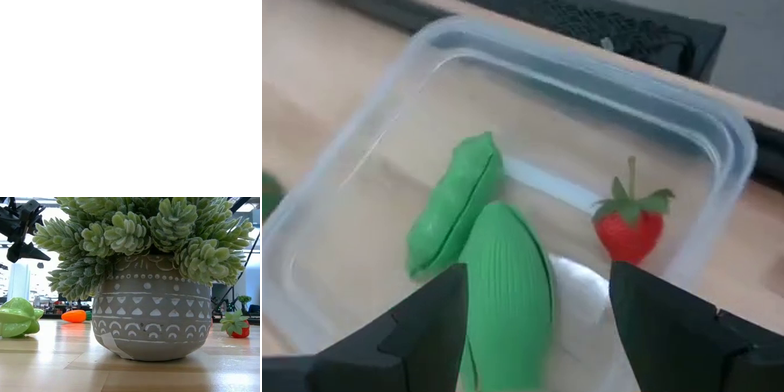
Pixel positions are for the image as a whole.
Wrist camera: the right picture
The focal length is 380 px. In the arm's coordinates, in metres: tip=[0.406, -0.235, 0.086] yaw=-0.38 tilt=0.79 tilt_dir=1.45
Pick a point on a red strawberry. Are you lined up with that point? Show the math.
Red strawberry: at (628, 228)
Where the gripper would land if it went straight down: (570, 318)
Offset right in the image ≈ 0.031 m
Offset up in the image ≈ 0.035 m
Image right, in the arm's axes = (cos(yaw), sin(yaw)) = (cos(-0.38), sin(-0.38)) = (0.929, -0.371)
Image up, in the arm's axes = (-sin(yaw), cos(yaw)) = (0.371, 0.929)
Move = offset right × image right + offset up × image up = 0.031 × (0.929, -0.371) + 0.035 × (0.371, 0.929) = (0.042, 0.021) m
New position = tip + move = (0.406, -0.235) + (0.042, 0.021) = (0.448, -0.214) m
Distance to move = √(0.042² + 0.021²) = 0.047 m
Lined up (within 0.02 m)? 0.047 ≥ 0.02, so no
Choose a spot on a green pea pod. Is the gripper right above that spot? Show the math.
Green pea pod: at (454, 201)
Where the gripper would land if it went straight down: (570, 318)
Offset right in the image ≈ -0.056 m
Offset up in the image ≈ 0.059 m
Image right, in the arm's axes = (cos(yaw), sin(yaw)) = (cos(-0.38), sin(-0.38)) = (0.929, -0.371)
Image up, in the arm's axes = (-sin(yaw), cos(yaw)) = (0.371, 0.929)
Move = offset right × image right + offset up × image up = -0.056 × (0.929, -0.371) + 0.059 × (0.371, 0.929) = (-0.030, 0.076) m
New position = tip + move = (0.406, -0.235) + (-0.030, 0.076) = (0.376, -0.159) m
Distance to move = √((-0.030)² + 0.076²) = 0.082 m
Lined up (within 0.02 m)? 0.082 ≥ 0.02, so no
